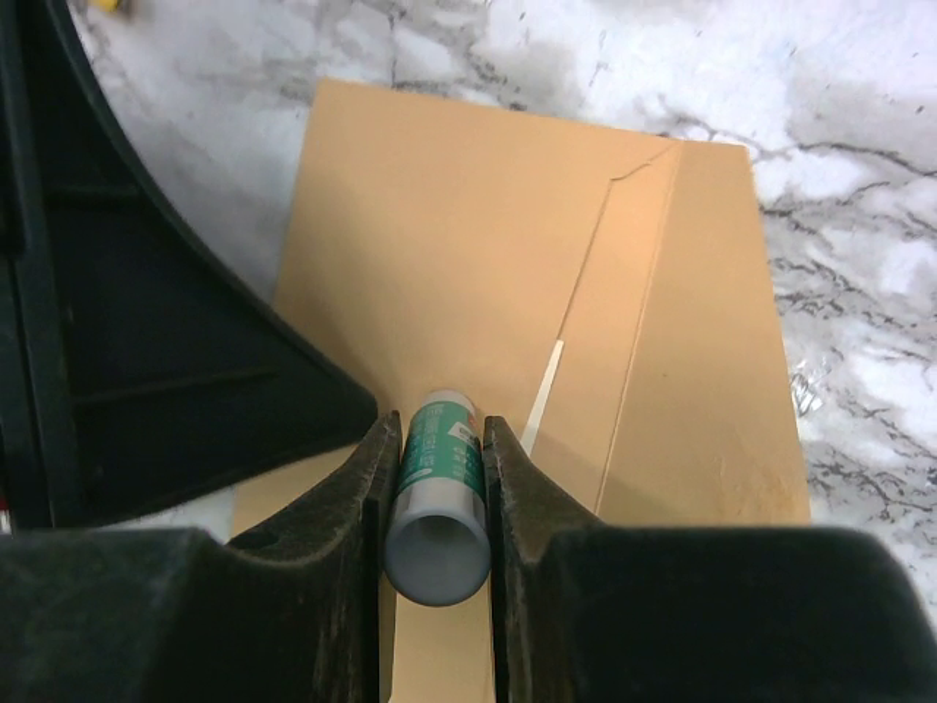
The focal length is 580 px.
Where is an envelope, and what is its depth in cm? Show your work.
Location: (473, 245)
Edges: (281, 270), (783, 352)
Apparent size = √((783 − 281)² + (352 − 270)²) = 509 px
Physical size ≈ 15.1 cm
Distance from the camera = focal length × physical size ÷ apparent size = 580 × 15.1 ÷ 509 = 17.2 cm
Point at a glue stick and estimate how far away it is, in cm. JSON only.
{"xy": [437, 552], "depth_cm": 10.2}
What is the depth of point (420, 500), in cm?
10.4
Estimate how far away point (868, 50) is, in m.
0.158
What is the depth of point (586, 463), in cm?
16.9
